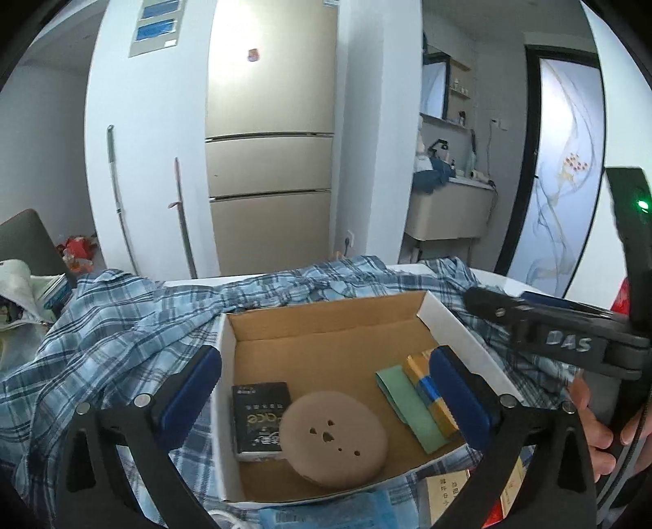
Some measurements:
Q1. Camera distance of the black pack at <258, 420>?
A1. 0.157m.

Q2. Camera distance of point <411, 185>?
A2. 1.310m.

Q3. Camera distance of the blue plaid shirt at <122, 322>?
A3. 0.238m.

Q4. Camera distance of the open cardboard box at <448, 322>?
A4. 0.256m.

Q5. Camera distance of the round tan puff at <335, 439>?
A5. 0.147m.

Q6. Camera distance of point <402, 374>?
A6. 0.218m.

